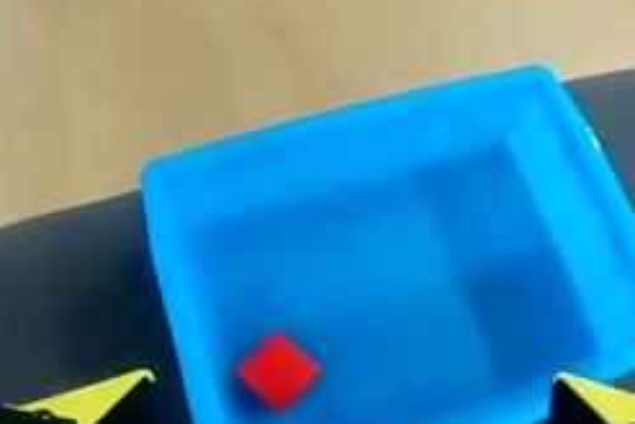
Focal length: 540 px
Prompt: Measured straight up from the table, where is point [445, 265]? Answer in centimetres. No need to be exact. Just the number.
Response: 0

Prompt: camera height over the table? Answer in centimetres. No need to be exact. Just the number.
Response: 29

